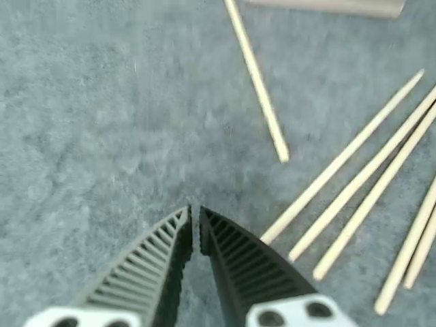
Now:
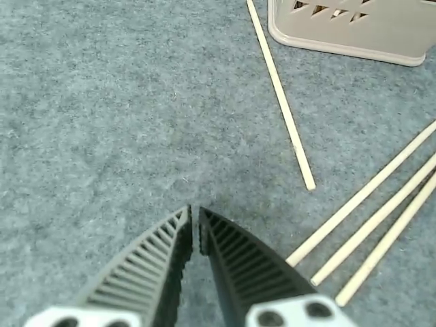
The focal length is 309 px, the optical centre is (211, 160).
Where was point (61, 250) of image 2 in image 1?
[23, 247]
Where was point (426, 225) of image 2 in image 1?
[407, 186]
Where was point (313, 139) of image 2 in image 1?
[285, 104]
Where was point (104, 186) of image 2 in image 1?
[64, 176]
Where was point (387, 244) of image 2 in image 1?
[366, 209]
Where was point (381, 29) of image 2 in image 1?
out of view
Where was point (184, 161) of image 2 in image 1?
[149, 140]
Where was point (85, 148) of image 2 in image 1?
[39, 135]
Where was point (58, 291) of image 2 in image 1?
[23, 291]
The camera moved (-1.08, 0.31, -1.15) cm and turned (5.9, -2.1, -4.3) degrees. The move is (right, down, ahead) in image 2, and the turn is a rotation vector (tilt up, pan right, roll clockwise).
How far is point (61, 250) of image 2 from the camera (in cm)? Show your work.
Same point in image 1: (23, 247)
Lens distortion: small
Corrected for the turn = (23, 247) rotated by (-5.9, 2.1, 4.3) degrees = (25, 266)
Disparity in x = 25 − 61 = -36 px
Pixels from centre = 25 − 211 = -186 px
Depth = (focal length × move right − pixels from centre × move ahead) ÷ disparity = (309 × (-1.08) − (-186) × (-1.15)) ÷ (-36) = (-333.72 − 213.9) ÷ (-36) = -547.62 ÷ (-36) = 15.2 cm
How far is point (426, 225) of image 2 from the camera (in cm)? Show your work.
Same point in image 1: (407, 186)
Lens distortion: small
Corrected for the turn = (407, 186) rotated by (-5.9, 2.1, 4.3) degrees = (423, 235)
Disparity in y = 235 − 225 = 10 px
Pixels from centre = 235 − 160 = 75 px
Depth = (focal length × move down − pixels from centre × move ahead) ÷ disparity = (309 × 0.31 − 75 × (-1.15)) ÷ 10 = (95.79 − (-86.25)) ÷ 10 = 182.04 ÷ 10 = 18.2 cm
